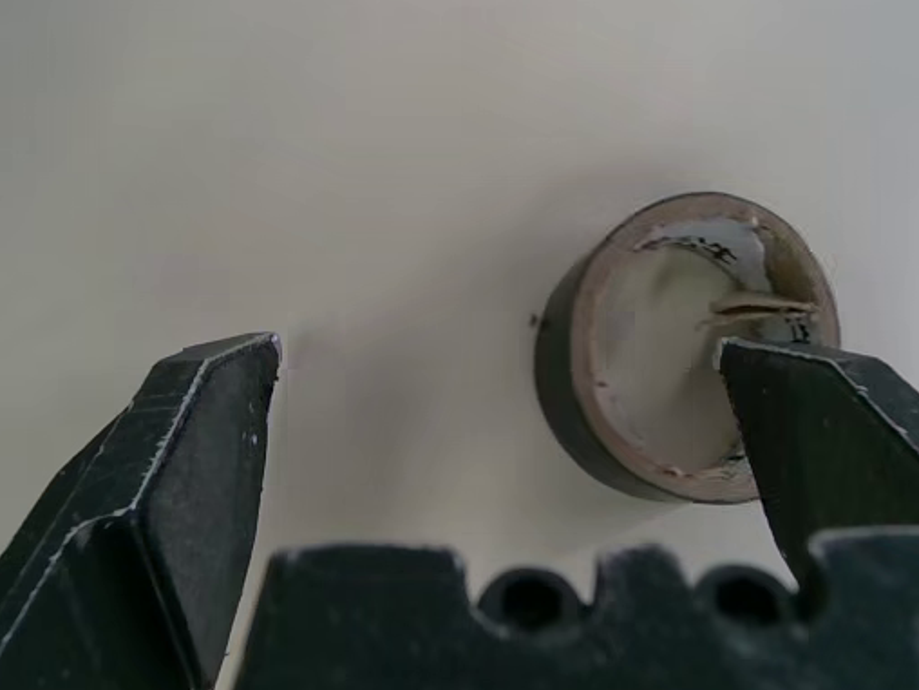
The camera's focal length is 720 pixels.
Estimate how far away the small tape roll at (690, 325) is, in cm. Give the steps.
Physical size ≈ 5.1 cm
Edge pixels: (606, 484), (755, 205)
Size in the image = √((755 - 606)² + (484 - 205)²) = 316 px
Depth = focal length · physical size / size in the image = 720 · 5.1 / 316 = 11.6 cm
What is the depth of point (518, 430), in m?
0.120
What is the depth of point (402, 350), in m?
0.119
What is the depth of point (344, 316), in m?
0.118
